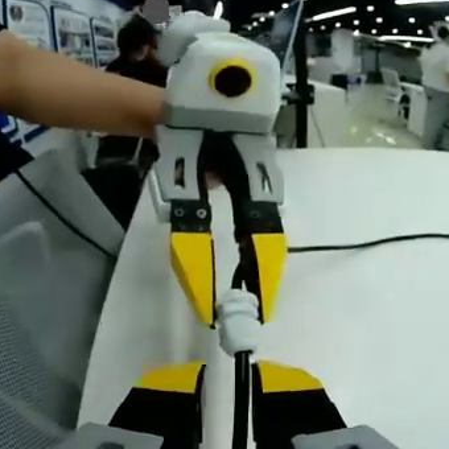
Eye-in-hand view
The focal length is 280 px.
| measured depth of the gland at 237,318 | 124 millimetres |
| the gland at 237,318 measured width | 20 millimetres |
